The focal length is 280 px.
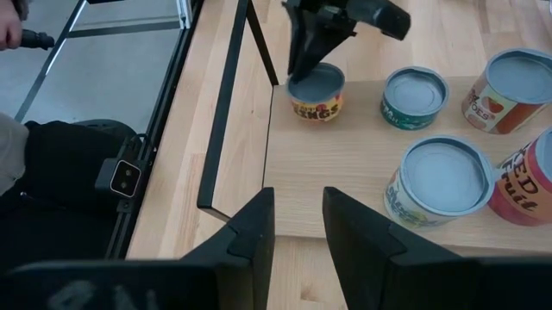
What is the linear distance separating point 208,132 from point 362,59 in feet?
0.859

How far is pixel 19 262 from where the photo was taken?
43.4cm

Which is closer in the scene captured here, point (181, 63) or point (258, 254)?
point (258, 254)

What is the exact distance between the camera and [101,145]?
462 mm

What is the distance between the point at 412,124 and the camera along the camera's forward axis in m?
0.306

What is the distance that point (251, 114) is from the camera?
42.8 cm

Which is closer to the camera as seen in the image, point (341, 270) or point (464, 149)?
point (341, 270)

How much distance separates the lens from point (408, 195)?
0.215 metres

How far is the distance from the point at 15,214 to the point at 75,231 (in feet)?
0.440

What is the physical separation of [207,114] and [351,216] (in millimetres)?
397

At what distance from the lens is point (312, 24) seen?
0.962 ft

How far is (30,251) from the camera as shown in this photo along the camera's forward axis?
0.434 meters

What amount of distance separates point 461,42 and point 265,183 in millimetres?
358

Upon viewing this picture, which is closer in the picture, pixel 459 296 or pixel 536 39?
pixel 459 296

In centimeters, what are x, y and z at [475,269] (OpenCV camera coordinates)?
(2.7, 1.5, 3.7)

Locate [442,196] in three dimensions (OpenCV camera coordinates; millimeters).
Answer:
(124, 30, 207)

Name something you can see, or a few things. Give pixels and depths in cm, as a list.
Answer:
- long narrow light wood shelf (345, 182): 30.8 cm
- teal tin (414, 96): 30.7 cm

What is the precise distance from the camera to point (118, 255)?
14.39 inches
